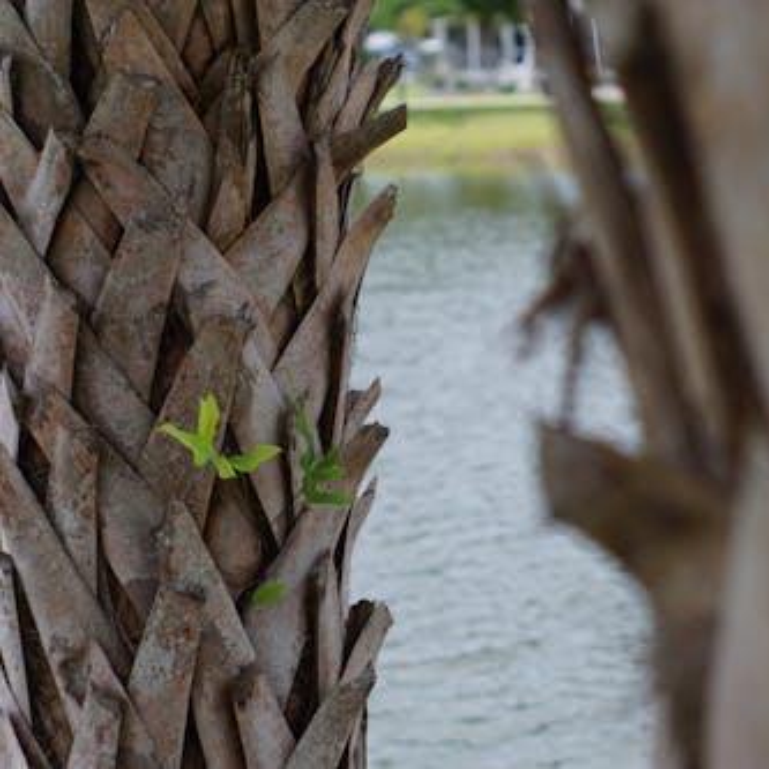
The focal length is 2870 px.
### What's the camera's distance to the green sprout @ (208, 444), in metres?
About 2.220 metres

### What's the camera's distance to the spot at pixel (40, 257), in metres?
About 2.238 metres

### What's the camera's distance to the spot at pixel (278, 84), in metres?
About 2.257 metres

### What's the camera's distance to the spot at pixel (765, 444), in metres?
About 1.572 metres

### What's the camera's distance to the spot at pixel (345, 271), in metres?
About 2.321 metres

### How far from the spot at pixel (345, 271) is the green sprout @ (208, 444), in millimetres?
About 197 millimetres

